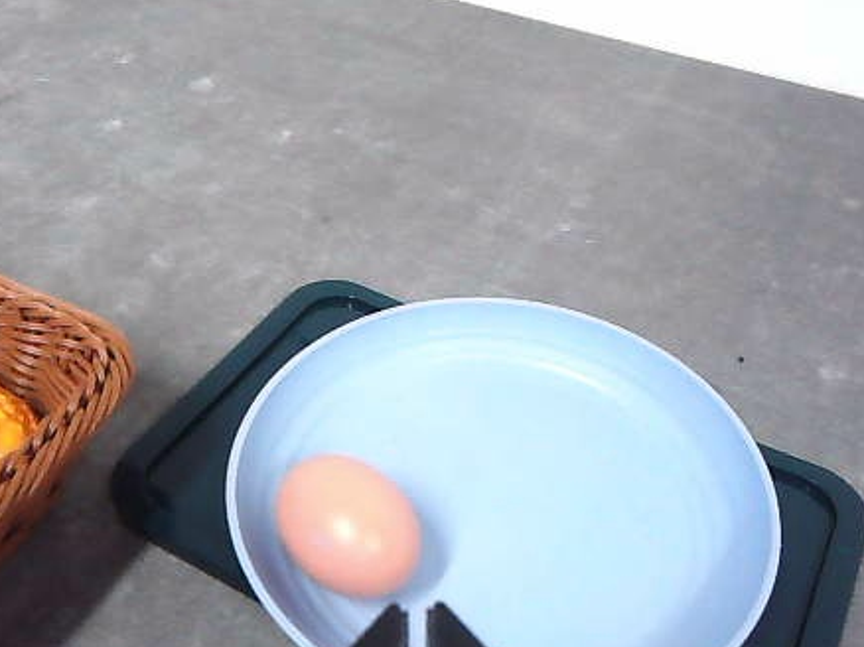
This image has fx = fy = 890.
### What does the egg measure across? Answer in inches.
2.1

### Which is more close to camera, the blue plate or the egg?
egg

